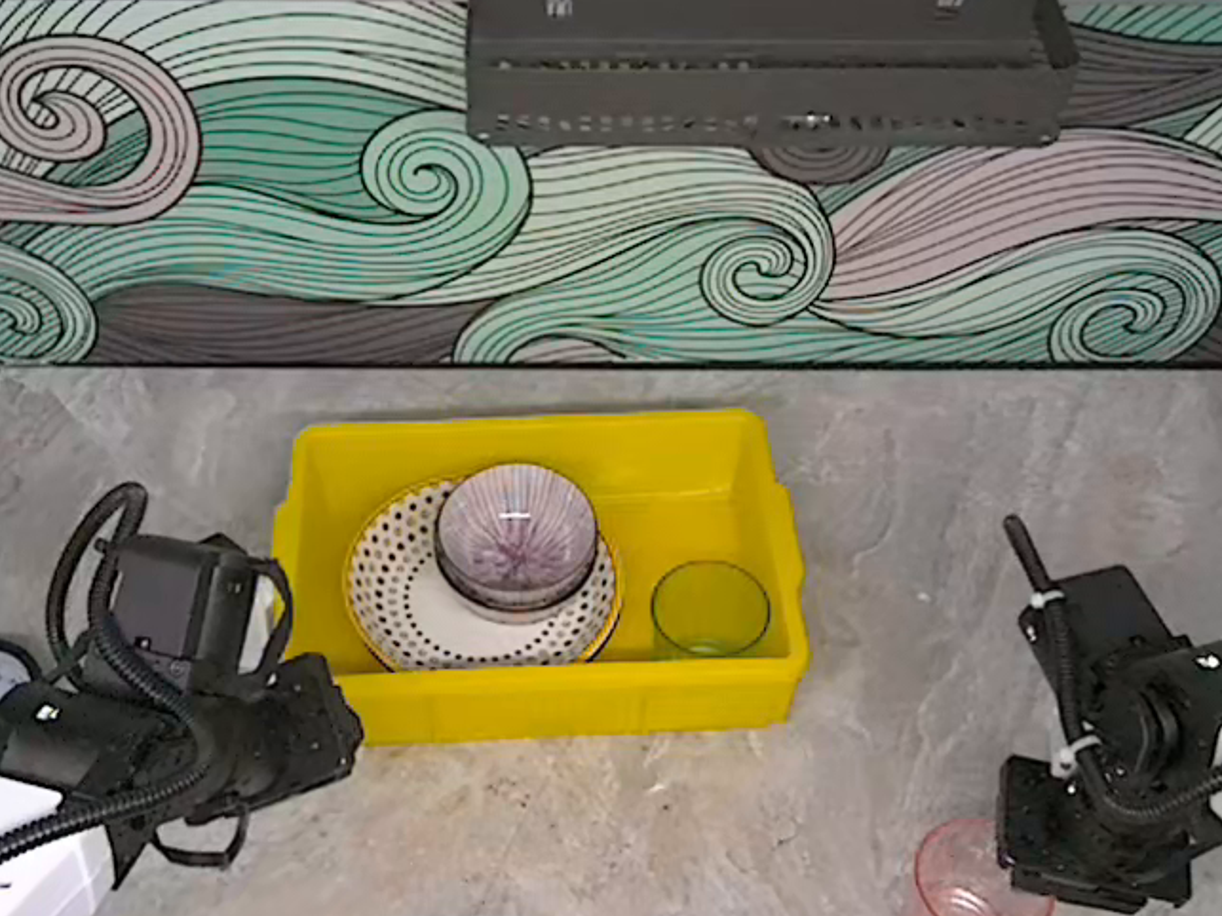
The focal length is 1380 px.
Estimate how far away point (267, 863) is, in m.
0.94
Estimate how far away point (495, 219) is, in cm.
116.1
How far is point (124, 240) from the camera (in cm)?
116.1
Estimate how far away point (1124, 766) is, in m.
0.64
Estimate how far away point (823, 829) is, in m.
0.95
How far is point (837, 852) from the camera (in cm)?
94.6
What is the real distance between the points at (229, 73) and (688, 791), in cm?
63.6
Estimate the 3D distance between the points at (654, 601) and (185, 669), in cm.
42.3
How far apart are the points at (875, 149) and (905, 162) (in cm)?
2.7
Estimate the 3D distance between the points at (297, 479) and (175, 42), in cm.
34.0
